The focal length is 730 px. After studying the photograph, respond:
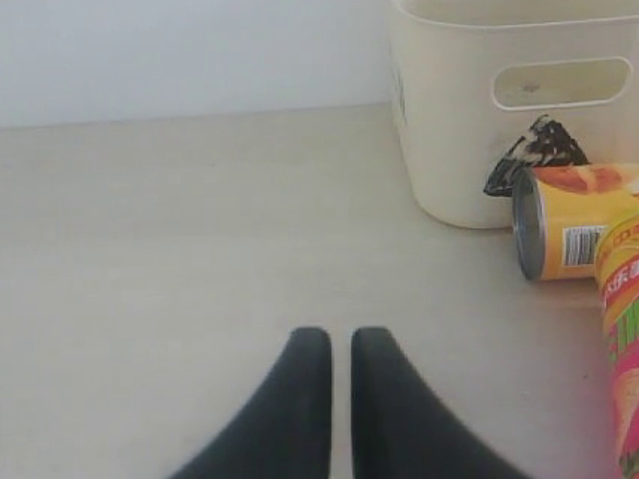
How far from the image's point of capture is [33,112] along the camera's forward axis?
0.679 metres

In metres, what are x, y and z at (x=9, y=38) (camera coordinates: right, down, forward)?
(-0.264, -0.173, 0.636)

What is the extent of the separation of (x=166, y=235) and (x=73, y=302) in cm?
8.3

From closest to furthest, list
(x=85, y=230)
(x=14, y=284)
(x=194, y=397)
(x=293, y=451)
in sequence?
(x=293, y=451) → (x=194, y=397) → (x=14, y=284) → (x=85, y=230)

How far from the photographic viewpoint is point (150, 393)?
396 mm

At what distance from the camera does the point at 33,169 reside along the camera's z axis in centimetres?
62.1

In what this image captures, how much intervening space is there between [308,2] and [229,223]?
0.227 metres

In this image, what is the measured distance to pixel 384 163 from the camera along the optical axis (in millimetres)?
592

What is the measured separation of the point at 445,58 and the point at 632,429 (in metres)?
0.231

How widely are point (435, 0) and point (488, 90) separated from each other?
24.1 cm

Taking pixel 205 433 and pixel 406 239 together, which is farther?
pixel 406 239

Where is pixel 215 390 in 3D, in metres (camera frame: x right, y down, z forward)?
(-0.054, 0.079, 0.394)

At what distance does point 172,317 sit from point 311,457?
379 millimetres

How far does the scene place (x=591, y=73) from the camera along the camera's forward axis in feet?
1.621

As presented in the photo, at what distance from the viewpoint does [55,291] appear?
0.476m

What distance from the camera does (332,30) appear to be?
2.133 ft

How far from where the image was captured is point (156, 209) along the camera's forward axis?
553 mm

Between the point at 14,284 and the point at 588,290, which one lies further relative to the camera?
the point at 14,284

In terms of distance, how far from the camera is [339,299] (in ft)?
1.473

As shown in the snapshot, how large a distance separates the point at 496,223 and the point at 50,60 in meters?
0.415

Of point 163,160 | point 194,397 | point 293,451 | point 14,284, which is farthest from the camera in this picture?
point 163,160

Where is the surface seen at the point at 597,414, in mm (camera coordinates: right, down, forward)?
(136, 85, 361)

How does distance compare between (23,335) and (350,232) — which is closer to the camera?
(23,335)
